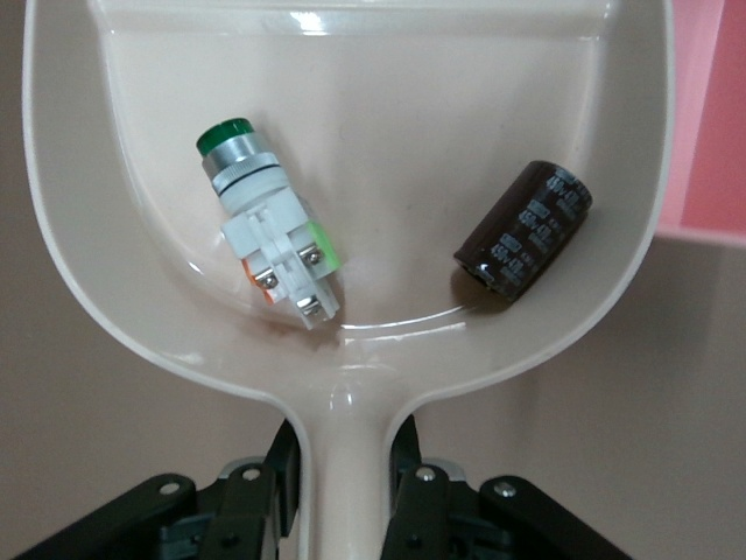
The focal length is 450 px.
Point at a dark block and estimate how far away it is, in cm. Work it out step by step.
Position in the image: (526, 230)
Endpoints: (482, 283), (572, 174)
Size in the image = √((572 - 482)² + (283 - 174)²) = 141 px
True size ≈ 5.8 cm
Depth = focal length · true size / size in the image = 450 · 5.8 / 141 = 18.5 cm
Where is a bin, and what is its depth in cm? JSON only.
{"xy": [712, 118], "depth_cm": 30.8}
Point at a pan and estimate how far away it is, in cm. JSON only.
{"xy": [384, 127], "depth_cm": 20.1}
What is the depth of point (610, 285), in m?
0.156
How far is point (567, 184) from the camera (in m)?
0.186
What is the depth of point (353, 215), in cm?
20.3
